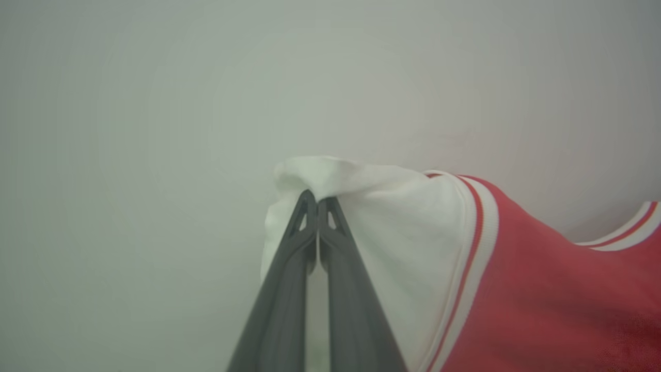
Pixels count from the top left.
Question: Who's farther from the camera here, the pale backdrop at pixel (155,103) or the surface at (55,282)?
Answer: the surface at (55,282)

